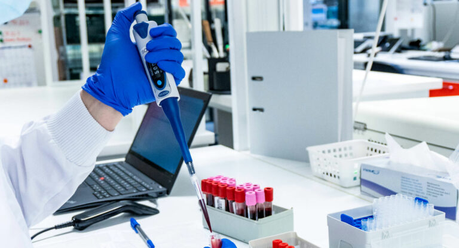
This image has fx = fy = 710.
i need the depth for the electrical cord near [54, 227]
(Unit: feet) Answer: about 4.2 feet
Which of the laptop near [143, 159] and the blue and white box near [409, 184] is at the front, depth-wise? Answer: the blue and white box
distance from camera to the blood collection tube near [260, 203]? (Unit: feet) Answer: about 3.9 feet
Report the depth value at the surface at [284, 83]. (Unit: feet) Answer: about 5.5 feet
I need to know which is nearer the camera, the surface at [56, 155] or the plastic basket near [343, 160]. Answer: the surface at [56, 155]
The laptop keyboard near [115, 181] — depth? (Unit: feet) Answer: about 4.9 feet
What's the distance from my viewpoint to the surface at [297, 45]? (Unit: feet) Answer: about 5.4 feet
